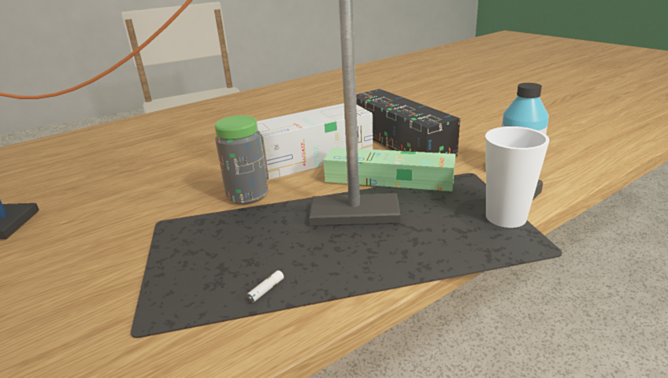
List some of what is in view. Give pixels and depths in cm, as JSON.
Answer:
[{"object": "box", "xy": [410, 124], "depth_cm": 72.9}, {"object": "cup", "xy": [512, 173], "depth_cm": 52.4}]

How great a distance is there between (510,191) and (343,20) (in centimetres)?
26.8

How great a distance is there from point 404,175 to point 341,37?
0.751ft

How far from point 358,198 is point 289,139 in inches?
6.79

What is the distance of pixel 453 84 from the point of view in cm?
111.3

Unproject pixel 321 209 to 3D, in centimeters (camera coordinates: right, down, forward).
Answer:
(-1.6, 2.6, 59.9)

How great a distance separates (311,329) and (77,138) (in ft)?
2.402

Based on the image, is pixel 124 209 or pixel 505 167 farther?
pixel 124 209

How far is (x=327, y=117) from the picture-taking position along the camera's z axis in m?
0.745

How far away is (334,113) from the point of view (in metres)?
0.763

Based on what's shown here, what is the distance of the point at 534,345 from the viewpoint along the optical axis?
4.446 feet

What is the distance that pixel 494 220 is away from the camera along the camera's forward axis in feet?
1.871

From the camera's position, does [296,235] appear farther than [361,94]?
No

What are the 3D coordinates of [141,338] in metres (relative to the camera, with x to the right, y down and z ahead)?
(-0.181, 0.141, 0.441)

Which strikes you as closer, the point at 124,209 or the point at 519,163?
the point at 519,163

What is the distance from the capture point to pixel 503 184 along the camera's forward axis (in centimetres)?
53.6

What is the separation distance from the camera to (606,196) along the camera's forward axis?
0.663 metres

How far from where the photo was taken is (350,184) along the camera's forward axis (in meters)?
0.584
